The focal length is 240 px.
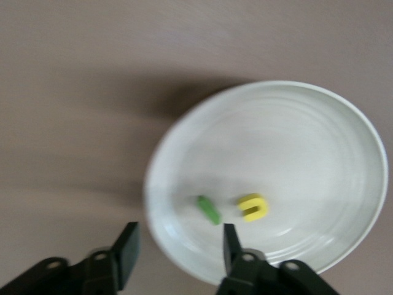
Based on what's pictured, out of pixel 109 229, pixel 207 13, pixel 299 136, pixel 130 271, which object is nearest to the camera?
pixel 130 271

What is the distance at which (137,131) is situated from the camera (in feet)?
0.670

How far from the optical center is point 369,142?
18.6 cm

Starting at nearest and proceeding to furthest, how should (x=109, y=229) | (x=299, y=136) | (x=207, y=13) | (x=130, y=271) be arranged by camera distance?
(x=130, y=271) < (x=207, y=13) < (x=299, y=136) < (x=109, y=229)

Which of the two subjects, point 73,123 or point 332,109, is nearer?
point 332,109

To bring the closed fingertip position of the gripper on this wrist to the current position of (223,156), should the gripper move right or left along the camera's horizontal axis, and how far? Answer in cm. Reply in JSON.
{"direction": "right", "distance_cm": 3.2}

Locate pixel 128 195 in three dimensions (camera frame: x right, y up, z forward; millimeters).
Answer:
(-67, -44, 226)

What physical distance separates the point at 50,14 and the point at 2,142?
119mm

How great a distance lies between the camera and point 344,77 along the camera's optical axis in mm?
187

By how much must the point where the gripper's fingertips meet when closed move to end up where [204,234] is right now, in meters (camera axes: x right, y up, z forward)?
(0.017, -0.024, 0.067)

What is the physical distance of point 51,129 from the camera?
0.204 meters

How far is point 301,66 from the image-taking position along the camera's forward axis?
0.606ft

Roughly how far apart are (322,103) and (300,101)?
16 mm

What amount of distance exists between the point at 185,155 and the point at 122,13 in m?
0.118

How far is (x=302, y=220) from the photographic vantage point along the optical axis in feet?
0.746

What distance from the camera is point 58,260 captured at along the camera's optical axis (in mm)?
109

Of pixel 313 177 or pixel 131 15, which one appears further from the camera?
pixel 313 177

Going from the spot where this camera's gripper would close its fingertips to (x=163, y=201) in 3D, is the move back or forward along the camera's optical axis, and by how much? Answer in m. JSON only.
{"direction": "forward", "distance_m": 0.044}

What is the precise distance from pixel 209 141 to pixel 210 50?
0.071m

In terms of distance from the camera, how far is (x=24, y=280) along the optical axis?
0.097 metres

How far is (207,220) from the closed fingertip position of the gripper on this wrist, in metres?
0.067

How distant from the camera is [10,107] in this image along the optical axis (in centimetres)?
19.8

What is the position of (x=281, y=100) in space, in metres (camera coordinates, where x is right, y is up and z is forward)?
(0.065, 0.037, 0.184)

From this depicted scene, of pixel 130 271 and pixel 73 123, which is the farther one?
pixel 73 123

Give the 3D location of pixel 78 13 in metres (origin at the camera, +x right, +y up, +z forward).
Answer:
(-0.088, 0.099, 0.173)

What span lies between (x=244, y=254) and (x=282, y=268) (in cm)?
1.8

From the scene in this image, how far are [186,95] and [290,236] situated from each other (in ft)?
0.553
